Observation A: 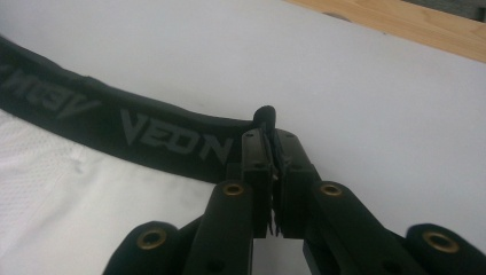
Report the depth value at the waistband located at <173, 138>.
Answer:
12.9 cm
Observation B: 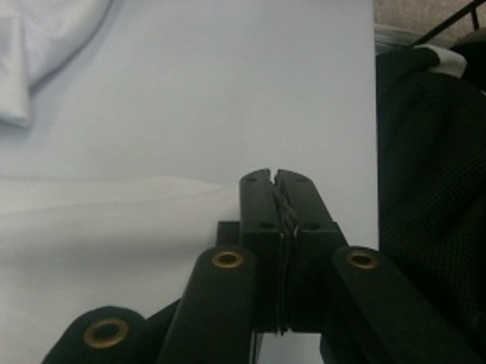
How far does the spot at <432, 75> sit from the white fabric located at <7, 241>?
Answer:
26.1 cm
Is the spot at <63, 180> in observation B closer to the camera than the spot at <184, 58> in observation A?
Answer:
Yep
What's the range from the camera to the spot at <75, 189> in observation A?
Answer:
14.5 cm
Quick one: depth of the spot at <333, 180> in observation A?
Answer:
15.0 cm
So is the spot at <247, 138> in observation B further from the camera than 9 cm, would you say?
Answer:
Yep
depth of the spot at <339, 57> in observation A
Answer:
19.9 cm
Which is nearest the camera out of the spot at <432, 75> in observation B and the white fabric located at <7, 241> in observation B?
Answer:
The white fabric located at <7, 241> in observation B
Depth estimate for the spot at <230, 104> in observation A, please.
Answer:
17.5 cm
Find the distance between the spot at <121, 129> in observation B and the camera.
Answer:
15.9 cm
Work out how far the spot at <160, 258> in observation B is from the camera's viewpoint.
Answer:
13.0 cm
